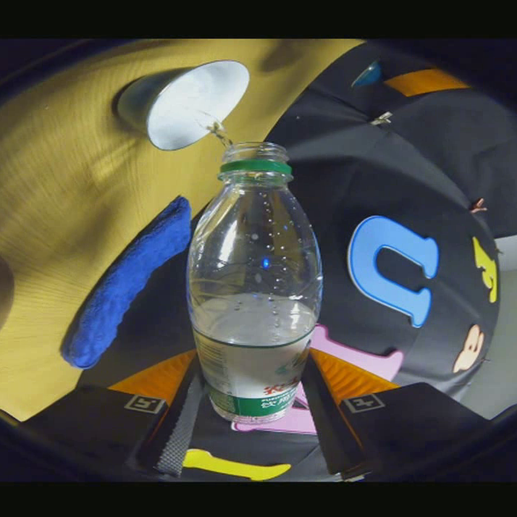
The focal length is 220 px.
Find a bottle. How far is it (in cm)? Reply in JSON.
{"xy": [255, 289], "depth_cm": 8.9}
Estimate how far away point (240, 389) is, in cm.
10.5
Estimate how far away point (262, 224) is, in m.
0.087
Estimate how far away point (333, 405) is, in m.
0.075
